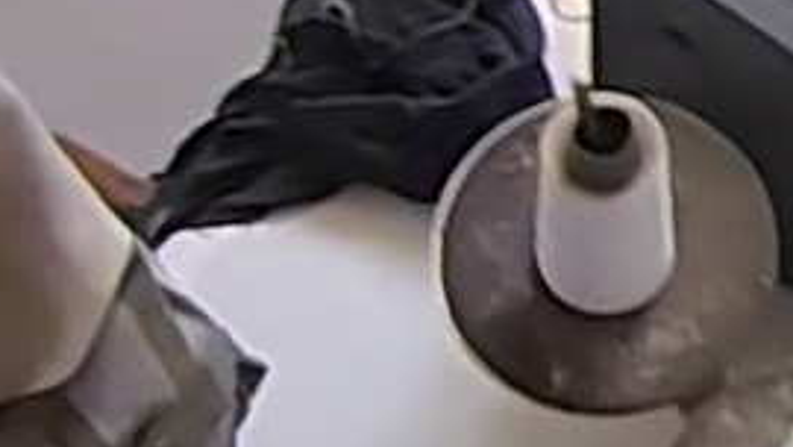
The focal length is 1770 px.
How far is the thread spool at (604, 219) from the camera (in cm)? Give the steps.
Opposite edges: (604, 92), (604, 319)
Actual span: about 7.9 cm
Apparent span = 319 - 92 = 227 px
Distance from the camera = focal length * actual span / apparent span = 1770 * 7.9 / 227 = 61.6 cm
